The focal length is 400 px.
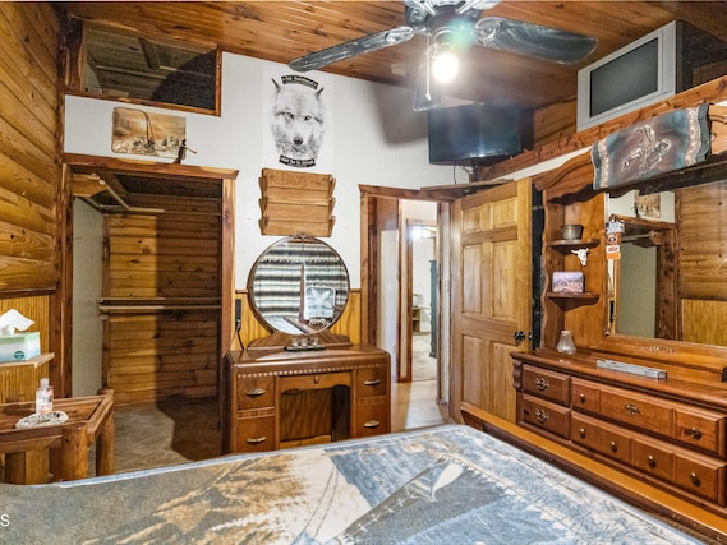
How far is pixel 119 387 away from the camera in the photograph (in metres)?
4.08

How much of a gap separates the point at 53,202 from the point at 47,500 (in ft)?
6.68

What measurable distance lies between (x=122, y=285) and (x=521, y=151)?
4.14 m

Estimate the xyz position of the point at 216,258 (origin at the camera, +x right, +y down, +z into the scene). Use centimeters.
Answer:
(-169, -16, 456)

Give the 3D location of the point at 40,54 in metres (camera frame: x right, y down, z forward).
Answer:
(-1.79, -1.21, 2.16)

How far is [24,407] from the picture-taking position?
70.0 inches

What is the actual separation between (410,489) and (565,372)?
1.60 metres

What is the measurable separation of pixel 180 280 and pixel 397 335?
2.65m

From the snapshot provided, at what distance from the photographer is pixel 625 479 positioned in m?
1.43

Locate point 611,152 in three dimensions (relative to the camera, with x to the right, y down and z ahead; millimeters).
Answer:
(1433, -696, 2372)

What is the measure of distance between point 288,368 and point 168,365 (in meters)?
2.42

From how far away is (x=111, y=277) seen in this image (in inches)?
163

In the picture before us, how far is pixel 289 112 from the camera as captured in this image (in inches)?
121

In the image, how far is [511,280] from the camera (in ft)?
9.47

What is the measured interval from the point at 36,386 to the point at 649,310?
3525 millimetres

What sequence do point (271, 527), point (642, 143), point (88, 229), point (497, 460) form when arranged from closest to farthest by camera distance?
1. point (271, 527)
2. point (497, 460)
3. point (642, 143)
4. point (88, 229)

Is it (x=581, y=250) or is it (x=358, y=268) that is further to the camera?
(x=358, y=268)

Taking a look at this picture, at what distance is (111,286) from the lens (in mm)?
4134

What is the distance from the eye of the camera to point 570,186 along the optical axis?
2667 mm

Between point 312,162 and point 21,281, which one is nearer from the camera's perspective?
point 21,281

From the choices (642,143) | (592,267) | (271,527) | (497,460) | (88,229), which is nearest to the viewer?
(271,527)

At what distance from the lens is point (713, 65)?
255 centimetres

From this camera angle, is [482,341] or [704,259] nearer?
[704,259]
